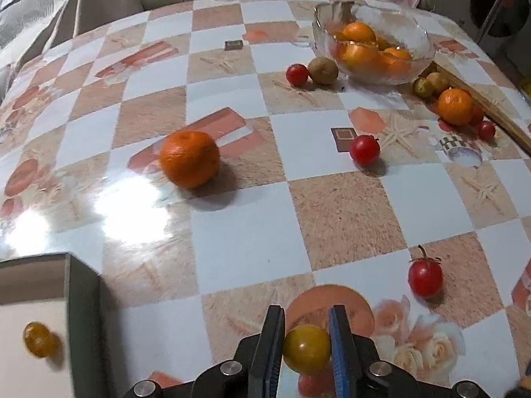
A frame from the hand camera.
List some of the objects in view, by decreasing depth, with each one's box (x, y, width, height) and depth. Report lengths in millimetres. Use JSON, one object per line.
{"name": "orange tangerine", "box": [342, 21, 35, 22], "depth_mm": 238}
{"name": "red cherry tomato", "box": [470, 102, 15, 25], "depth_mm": 232}
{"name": "red cherry tomato", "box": [477, 121, 19, 20], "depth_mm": 229}
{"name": "clear glass bowl", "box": [313, 1, 122, 84], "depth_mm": 219}
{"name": "orange tangerine", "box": [437, 88, 37, 39], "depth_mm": 217}
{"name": "red cherry tomato", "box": [286, 64, 23, 23], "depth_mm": 216}
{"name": "orange tangerine", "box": [340, 44, 40, 27], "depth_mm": 213}
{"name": "red cherry tomato", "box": [350, 135, 30, 31], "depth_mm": 188}
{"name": "red cherry tomato", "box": [408, 246, 35, 52], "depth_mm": 155}
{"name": "red cherry tomato", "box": [298, 366, 37, 32], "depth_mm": 142}

